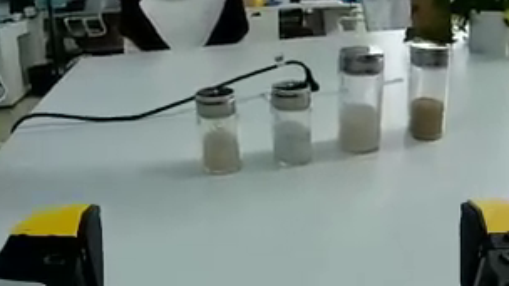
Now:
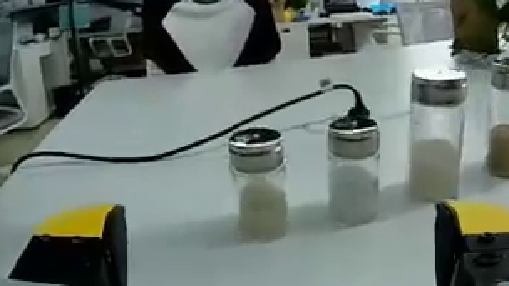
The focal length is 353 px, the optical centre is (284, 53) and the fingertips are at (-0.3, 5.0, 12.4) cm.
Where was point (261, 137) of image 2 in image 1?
[219, 92]
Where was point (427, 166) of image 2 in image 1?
[354, 125]
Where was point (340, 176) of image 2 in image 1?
[282, 130]
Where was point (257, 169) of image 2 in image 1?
[216, 115]
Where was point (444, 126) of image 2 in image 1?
[367, 93]
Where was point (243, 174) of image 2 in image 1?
[206, 120]
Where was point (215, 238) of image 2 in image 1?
[181, 173]
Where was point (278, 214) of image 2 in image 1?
[232, 153]
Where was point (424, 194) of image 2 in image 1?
[351, 147]
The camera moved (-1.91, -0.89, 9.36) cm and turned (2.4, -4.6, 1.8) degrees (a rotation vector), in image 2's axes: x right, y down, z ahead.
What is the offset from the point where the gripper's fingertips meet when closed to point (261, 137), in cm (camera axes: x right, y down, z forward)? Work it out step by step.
Same point in image 1: (219, 92)
Lens distortion: small
Corrected for the turn = (219, 92) rotated by (-2.4, 4.6, -1.8) degrees = (249, 108)
Disparity in y = 108 − 137 = -29 px
Pixels from centre = 108 − 53 = 55 px
Depth = (focal length × move down − pixels from centre × move ahead) / disparity = (353 × (-0.89) − 55 × 9.36) / (-29) = (-314.17 − 514.8) / (-29) = -828.97 / (-29) = 28.6 cm
Right of the camera = (x − centre x) × depth / focal length = (261 − 284) × 28.6 / 353 = -1.9 cm
Down from the camera = (y − centre y) × depth / focal length = (137 − 53) × 28.6 / 353 = 6.8 cm
From the fingertips = (right, down, depth) − fingertips = (-1.9, 6.8, 28.6) − (-0.3, 5.0, 12.4) = (-1.6, 1.8, 16.2) cm
Between the fingers? no
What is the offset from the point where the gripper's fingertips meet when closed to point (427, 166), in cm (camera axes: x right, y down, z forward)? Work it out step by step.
Same point in image 1: (354, 125)
Lens distortion: too large to triangulate
Estimated depth ≈ 29.6 cm
Right of the camera ≈ 13.3 cm
Down from the camera ≈ 10.5 cm
From the fingertips = (right, down, depth) − fingertips = (13.3, 10.5, 29.6) − (-0.3, 5.0, 12.4) = (13.6, 5.5, 17.2) cm
Between the fingers? no
